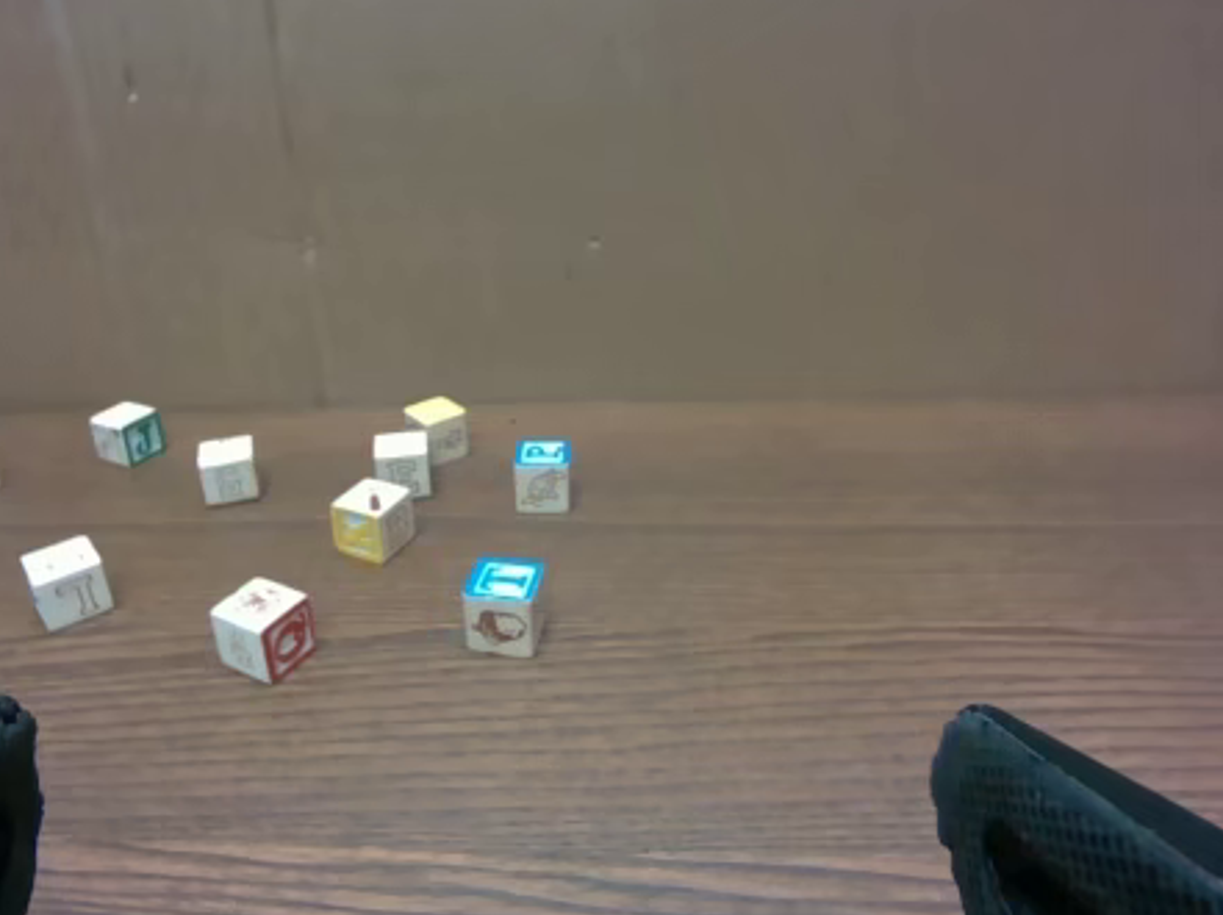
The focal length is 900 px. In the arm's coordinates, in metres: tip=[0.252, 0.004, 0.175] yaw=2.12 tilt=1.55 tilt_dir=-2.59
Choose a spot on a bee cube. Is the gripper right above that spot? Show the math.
Bee cube: at (500, 594)
Where the gripper would land: below the image
Error right in the image: about -0.012 m
Error up in the image: about 0.244 m
Image right, in the arm's axes = (cos(yaw), sin(yaw)) = (cos(2.12), sin(2.12)) = (-0.522, 0.853)
Image up, in the arm's axes = (-sin(yaw), cos(yaw)) = (-0.853, -0.522)
Move = error right * image right + error up * image up = -0.012 * (-0.522, 0.853) + 0.244 * (-0.853, -0.522) = (-0.202, -0.138) m
New position = tip + move = (0.252, 0.004) + (-0.202, -0.138) = (0.050, -0.134) m
Length of the move = sqrt((-0.202)^2 + (-0.138)^2) = 0.245 m
Lined up (within 0.02 m)? 0.245 >= 0.02, so no
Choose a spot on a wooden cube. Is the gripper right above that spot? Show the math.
Wooden cube: at (267, 633)
Where the gripper would land: below the image
Error right in the image: about -0.109 m
Error up in the image: about 0.228 m
Image right, in the arm's axes = (cos(yaw), sin(yaw)) = (cos(2.12), sin(2.12)) = (-0.522, 0.853)
Image up, in the arm's axes = (-sin(yaw), cos(yaw)) = (-0.853, -0.522)
Move = error right * image right + error up * image up = -0.109 * (-0.522, 0.853) + 0.228 * (-0.853, -0.522) = (-0.138, -0.212) m
New position = tip + move = (0.252, 0.004) + (-0.138, -0.212) = (0.114, -0.208) m
Length of the move = sqrt((-0.138)^2 + (-0.212)^2) = 0.253 m
Lined up (within 0.02 m)? 0.253 >= 0.02, so no
